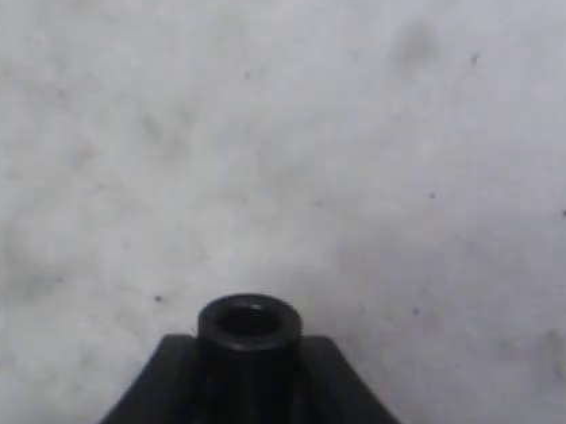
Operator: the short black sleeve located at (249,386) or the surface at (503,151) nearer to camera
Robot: The short black sleeve located at (249,386).
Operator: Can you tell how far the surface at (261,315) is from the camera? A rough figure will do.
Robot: 5 inches.
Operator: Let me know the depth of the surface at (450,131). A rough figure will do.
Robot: 7 inches.
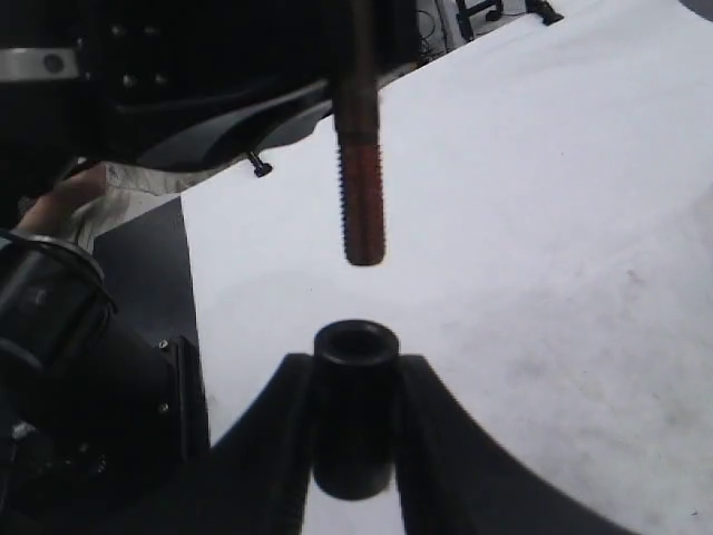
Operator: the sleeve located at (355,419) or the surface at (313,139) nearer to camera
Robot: The sleeve located at (355,419).
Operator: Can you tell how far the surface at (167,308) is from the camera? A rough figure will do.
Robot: 22 inches.
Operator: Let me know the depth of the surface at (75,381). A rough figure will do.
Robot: 15 inches.
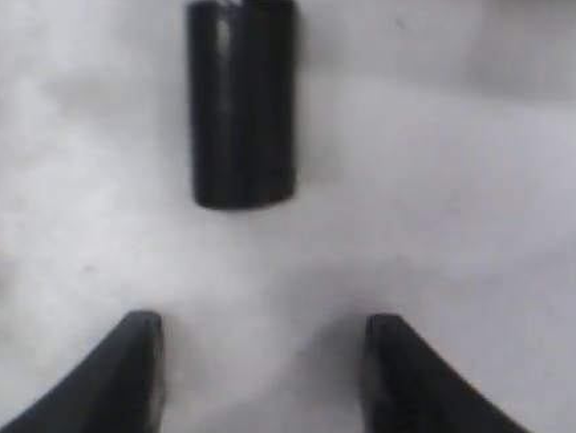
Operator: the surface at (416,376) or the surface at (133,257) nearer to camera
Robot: The surface at (416,376).
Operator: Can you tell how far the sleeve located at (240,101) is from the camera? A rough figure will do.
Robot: 4 inches.
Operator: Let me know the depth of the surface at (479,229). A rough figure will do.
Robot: 5 inches.
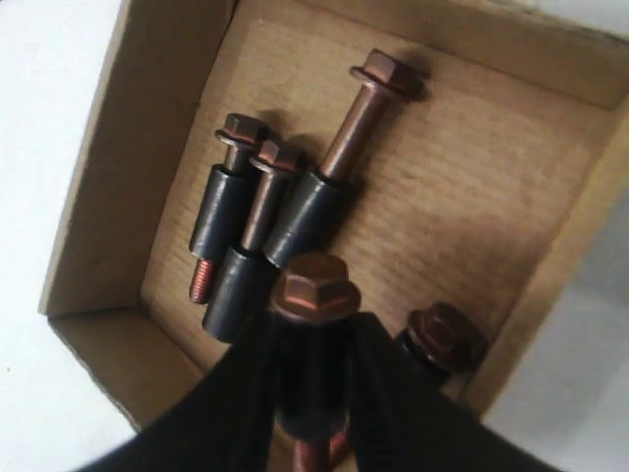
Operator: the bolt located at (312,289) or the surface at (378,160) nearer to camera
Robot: The bolt located at (312,289).
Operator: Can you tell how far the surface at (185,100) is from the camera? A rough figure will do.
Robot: 7 inches.
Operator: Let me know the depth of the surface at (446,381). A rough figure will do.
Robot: 5 inches.
